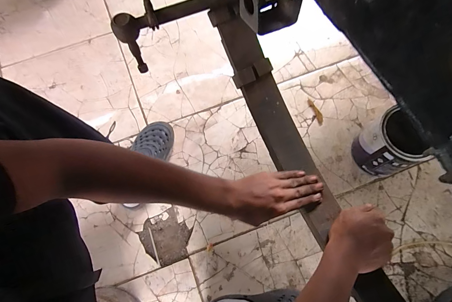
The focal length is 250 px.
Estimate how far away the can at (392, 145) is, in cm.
67.7
